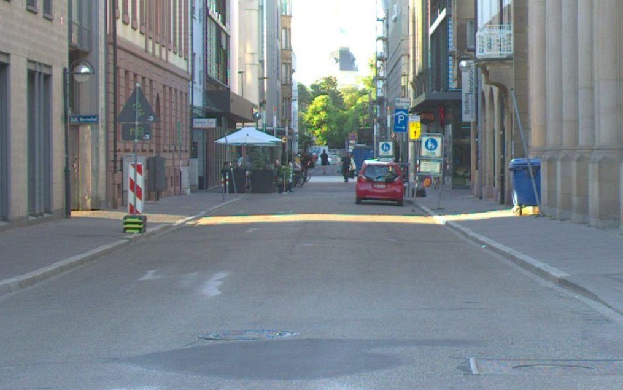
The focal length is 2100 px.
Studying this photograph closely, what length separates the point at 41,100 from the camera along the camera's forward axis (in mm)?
42856

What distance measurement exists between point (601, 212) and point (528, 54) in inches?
706

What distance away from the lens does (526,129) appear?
6181 cm

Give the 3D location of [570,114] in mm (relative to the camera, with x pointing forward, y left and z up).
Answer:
(48362, -5979, 1846)

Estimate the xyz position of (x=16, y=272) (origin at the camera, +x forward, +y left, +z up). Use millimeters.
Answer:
(27128, 3780, -981)

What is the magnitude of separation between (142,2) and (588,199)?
22144 millimetres

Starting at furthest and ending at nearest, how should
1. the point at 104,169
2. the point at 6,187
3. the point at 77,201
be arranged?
1. the point at 104,169
2. the point at 77,201
3. the point at 6,187

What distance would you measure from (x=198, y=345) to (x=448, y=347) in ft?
6.27

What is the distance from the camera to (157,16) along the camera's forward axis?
6753cm

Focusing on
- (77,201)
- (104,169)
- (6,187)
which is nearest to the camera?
(6,187)

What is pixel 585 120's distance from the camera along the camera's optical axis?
4530 cm

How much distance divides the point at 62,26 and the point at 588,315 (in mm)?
29009

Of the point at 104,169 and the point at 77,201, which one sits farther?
the point at 104,169

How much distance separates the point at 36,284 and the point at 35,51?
17.2 metres

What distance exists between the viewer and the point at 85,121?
49.3 metres

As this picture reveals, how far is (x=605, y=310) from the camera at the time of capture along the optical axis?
62.7 feet

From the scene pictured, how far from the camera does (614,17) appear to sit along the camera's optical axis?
3926 cm

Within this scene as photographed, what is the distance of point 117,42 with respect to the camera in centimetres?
5641

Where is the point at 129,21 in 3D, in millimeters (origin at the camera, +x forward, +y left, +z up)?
(58902, 5087, 4795)

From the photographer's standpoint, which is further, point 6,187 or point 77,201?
point 77,201

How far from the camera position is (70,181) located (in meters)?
47.4

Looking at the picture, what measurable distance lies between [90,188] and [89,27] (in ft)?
19.2
